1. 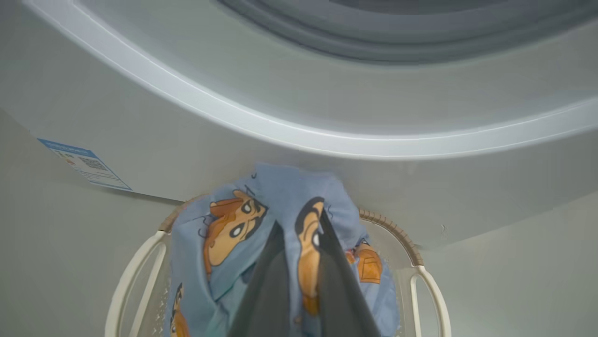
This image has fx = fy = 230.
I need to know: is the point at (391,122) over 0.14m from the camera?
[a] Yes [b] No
[a] Yes
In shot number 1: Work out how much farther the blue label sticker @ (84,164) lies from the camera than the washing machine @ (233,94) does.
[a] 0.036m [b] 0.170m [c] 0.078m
[c] 0.078m
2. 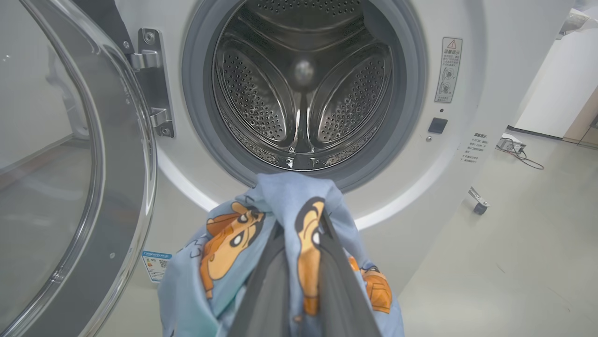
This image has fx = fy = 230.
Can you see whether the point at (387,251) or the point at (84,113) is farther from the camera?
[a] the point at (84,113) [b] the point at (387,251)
[b] the point at (387,251)
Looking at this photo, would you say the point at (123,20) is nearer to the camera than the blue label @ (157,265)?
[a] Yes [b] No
[a] Yes
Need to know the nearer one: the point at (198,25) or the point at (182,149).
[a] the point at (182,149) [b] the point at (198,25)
[b] the point at (198,25)
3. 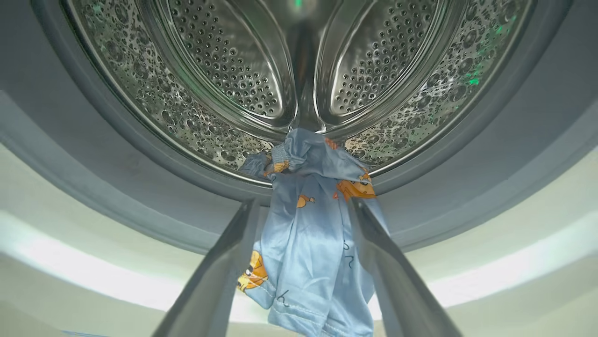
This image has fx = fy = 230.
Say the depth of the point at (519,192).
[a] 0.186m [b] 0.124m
[b] 0.124m
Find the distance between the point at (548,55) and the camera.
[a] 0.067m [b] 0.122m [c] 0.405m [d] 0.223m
[b] 0.122m
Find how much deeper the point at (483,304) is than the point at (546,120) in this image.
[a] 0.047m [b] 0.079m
[b] 0.079m
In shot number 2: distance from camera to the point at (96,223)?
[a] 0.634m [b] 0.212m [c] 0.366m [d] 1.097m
[b] 0.212m
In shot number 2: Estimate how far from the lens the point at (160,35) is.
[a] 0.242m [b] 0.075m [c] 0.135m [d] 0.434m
[a] 0.242m
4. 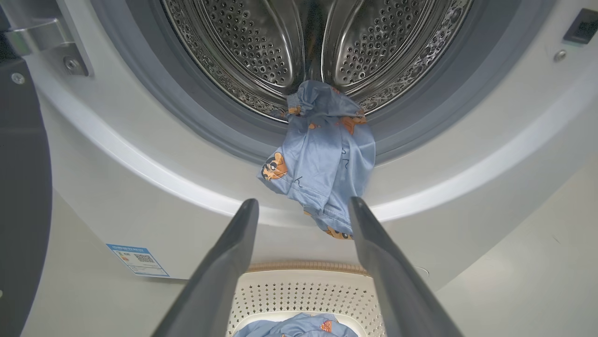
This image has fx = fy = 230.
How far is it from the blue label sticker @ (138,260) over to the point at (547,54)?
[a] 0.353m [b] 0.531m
[b] 0.531m
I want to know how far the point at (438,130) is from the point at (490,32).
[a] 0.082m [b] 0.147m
[a] 0.082m
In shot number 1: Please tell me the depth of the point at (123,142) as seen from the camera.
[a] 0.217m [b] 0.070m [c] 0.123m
[a] 0.217m
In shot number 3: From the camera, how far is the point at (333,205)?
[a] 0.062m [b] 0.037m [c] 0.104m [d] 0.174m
[d] 0.174m
